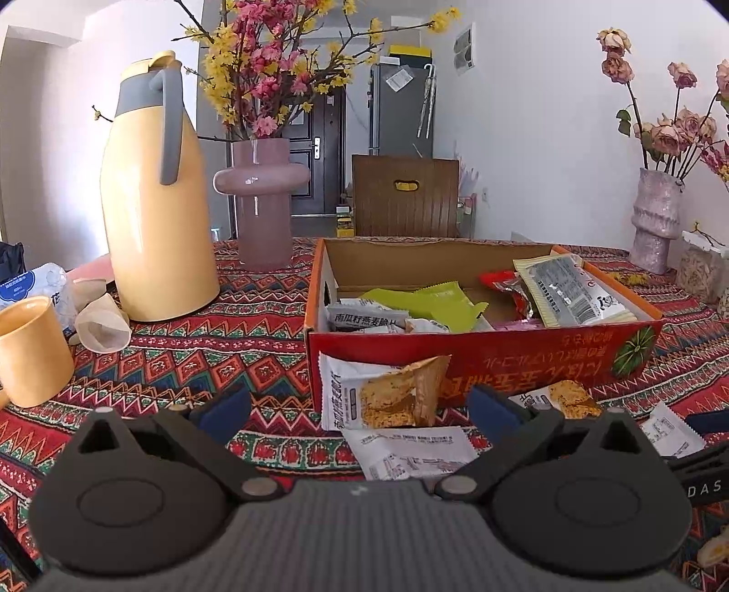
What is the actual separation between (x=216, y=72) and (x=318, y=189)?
448.1cm

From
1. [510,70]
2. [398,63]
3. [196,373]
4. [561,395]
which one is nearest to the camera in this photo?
[561,395]

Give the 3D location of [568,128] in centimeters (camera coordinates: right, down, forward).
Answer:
(81.8, -69.1, 102.4)

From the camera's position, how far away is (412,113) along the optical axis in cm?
273.8

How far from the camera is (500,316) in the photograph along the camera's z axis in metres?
0.376

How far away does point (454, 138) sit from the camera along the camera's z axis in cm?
232.1

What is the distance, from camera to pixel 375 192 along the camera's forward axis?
119.5 centimetres

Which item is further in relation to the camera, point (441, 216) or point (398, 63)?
point (398, 63)

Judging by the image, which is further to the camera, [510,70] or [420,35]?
[420,35]

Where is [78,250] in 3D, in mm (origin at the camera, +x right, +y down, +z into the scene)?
(-2784, -529, 2473)

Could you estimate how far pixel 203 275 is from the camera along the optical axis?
1.254ft

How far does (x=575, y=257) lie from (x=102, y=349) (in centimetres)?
56.2

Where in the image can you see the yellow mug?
[32, 350]

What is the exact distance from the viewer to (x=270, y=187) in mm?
456

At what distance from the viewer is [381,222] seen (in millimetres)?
1227

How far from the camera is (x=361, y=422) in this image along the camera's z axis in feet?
0.693

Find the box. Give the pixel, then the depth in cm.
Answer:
(524, 358), 22.3 cm

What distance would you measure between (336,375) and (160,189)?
0.275 m

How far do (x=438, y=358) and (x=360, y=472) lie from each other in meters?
0.085
